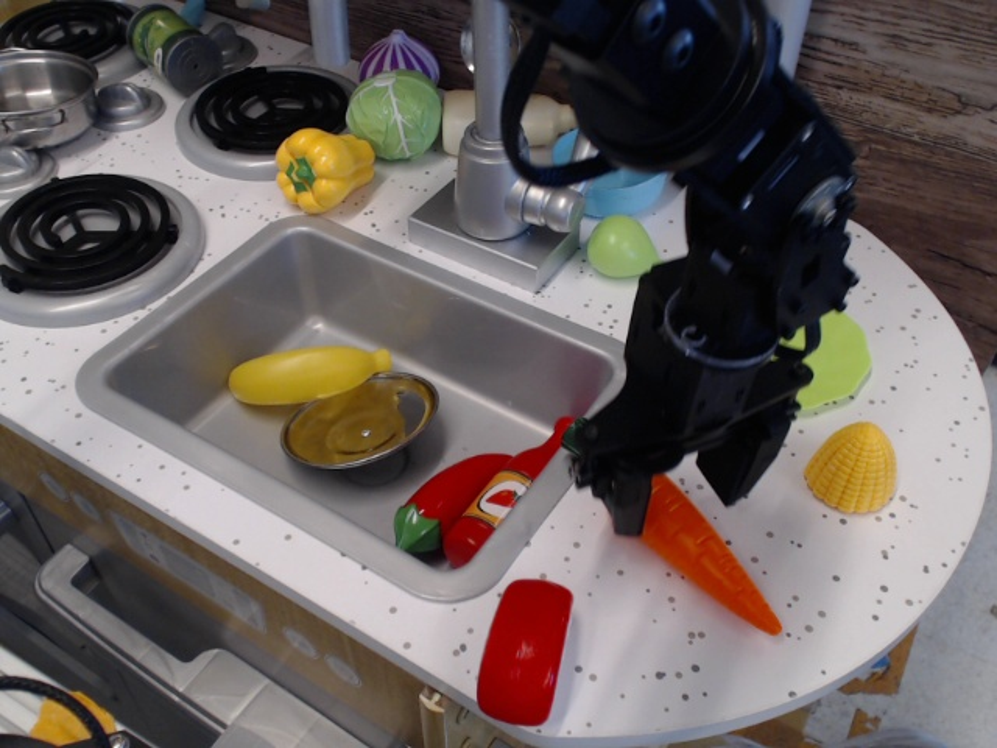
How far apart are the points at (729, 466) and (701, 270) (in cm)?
12.2
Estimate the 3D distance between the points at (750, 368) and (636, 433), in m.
0.053
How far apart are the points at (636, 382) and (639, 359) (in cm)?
0.9
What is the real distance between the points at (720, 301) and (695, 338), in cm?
1.9
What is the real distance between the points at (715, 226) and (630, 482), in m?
0.103
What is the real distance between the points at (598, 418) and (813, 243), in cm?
11.1
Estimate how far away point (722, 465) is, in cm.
40.9
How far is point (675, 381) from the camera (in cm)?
34.6
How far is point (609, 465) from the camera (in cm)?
36.4
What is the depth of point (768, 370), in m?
0.377
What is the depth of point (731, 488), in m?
0.407
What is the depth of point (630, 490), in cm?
36.1
